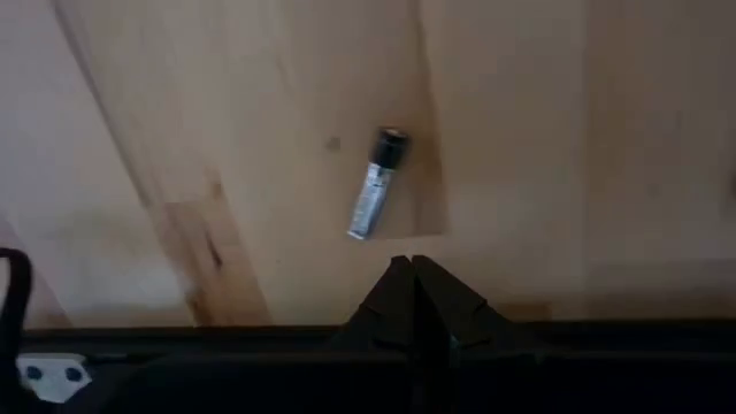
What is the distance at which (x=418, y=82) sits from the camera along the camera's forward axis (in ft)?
0.408

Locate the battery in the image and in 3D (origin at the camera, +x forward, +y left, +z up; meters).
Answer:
[376,183], at (0.138, -0.002, 0.010)

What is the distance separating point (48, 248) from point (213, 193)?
0.359 feet

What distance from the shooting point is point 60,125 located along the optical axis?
0.160m

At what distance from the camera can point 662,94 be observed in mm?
112

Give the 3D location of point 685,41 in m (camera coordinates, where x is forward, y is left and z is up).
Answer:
(0.106, -0.091, 0.048)

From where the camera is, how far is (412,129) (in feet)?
0.429

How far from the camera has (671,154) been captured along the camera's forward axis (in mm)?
118

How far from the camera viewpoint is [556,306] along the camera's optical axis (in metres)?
0.148

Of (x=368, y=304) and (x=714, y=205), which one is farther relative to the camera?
(x=714, y=205)

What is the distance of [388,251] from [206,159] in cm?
8.3

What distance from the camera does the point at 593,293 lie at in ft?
0.468

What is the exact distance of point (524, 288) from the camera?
147 millimetres

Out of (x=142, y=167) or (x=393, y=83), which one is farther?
(x=142, y=167)

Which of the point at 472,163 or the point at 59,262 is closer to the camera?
the point at 472,163

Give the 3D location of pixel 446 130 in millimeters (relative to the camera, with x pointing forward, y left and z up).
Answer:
(129, -26, 28)

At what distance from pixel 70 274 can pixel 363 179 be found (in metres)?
0.172

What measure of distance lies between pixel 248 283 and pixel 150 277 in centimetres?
5.5
